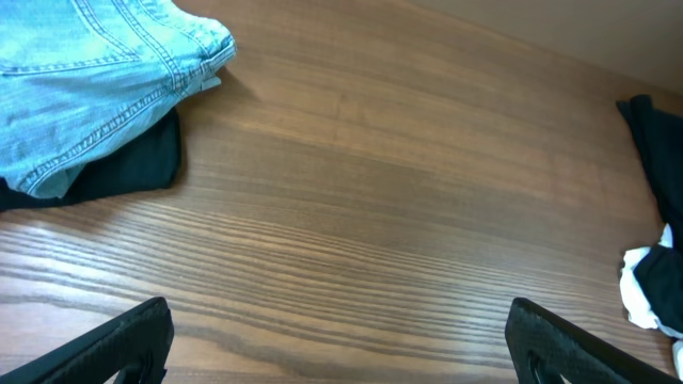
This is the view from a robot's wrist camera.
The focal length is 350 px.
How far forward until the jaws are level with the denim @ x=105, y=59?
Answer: approx. 10.7in
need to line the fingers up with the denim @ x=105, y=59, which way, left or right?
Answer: left
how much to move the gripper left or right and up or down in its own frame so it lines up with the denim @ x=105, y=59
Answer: 8.8in to the left; 1.7in up
